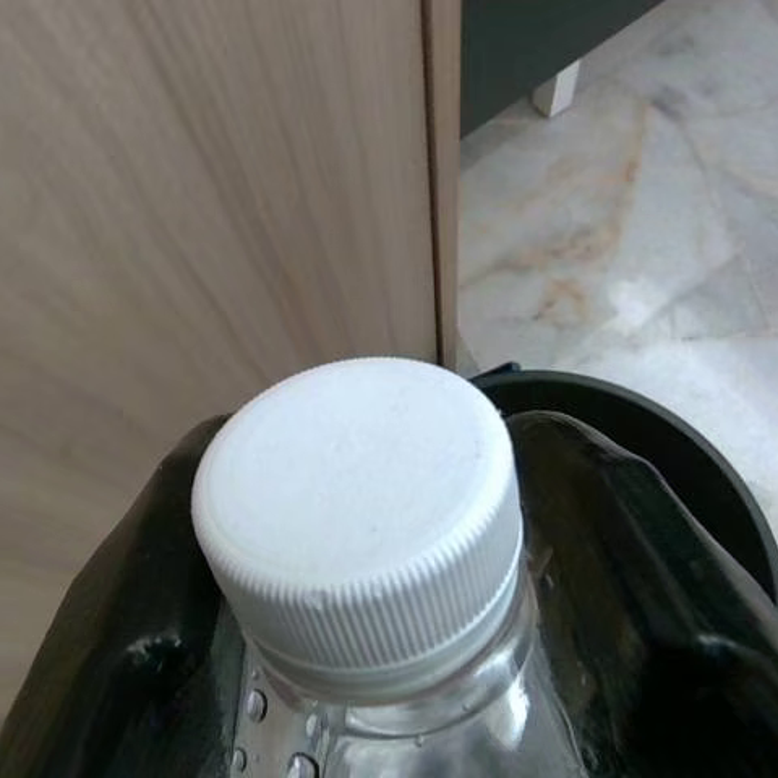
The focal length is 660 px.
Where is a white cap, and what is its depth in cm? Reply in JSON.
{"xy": [357, 517], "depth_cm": 6.0}
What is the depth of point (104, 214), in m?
0.267
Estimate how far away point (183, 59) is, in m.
0.236
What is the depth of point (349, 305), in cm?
47.2
